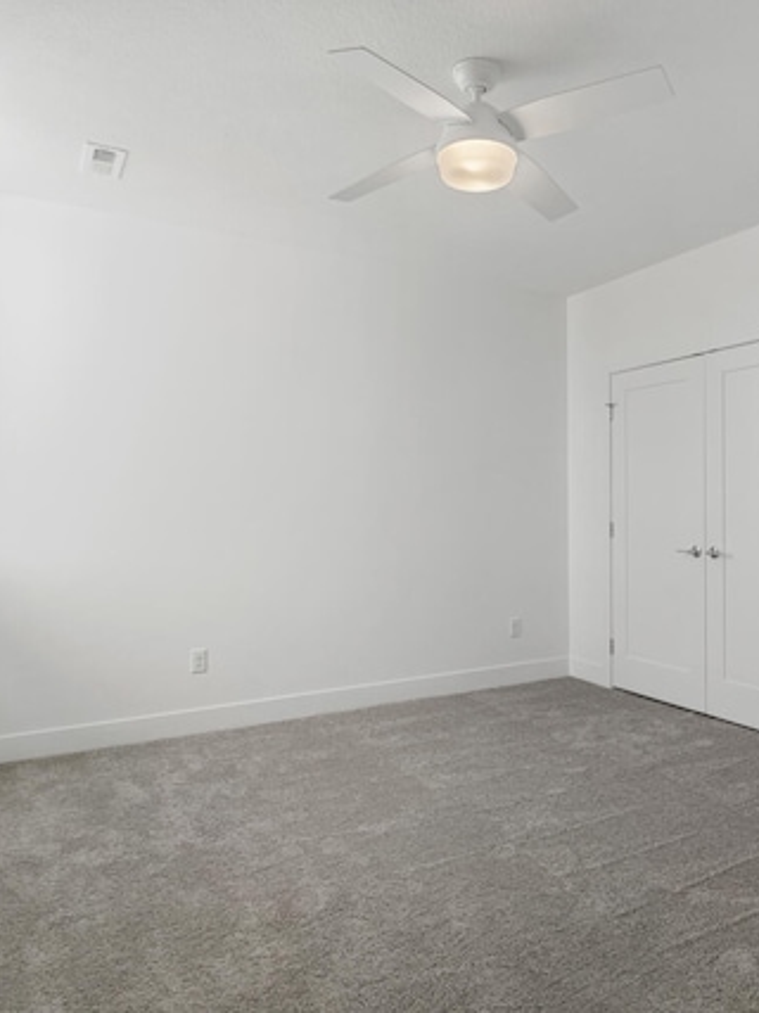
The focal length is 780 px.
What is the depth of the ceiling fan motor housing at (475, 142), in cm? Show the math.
Edges: (475, 103), (475, 193)
Real span ≈ 29.4 cm
Span in the image = 193 - 103 = 90 px
Depth = focal length × real span / span in the image = 780 × 29.4 / 90 = 254.8 cm
